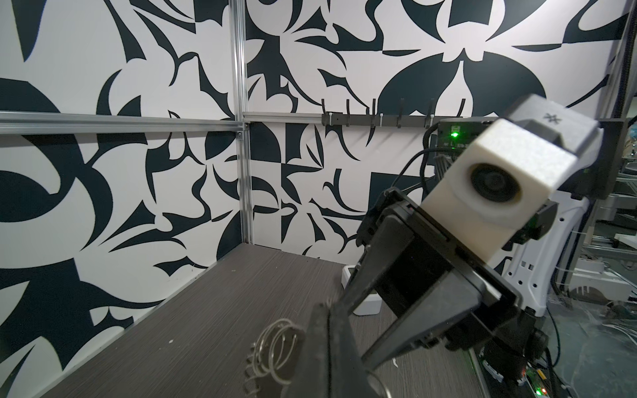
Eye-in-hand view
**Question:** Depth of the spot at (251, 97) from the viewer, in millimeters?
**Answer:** 783

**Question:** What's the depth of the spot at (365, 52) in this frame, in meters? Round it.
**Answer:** 0.66

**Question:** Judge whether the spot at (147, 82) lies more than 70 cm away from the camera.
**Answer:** No.

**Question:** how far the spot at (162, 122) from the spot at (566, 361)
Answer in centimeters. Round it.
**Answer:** 99

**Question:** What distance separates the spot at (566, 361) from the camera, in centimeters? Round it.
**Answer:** 45

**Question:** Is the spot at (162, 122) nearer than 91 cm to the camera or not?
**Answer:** Yes.

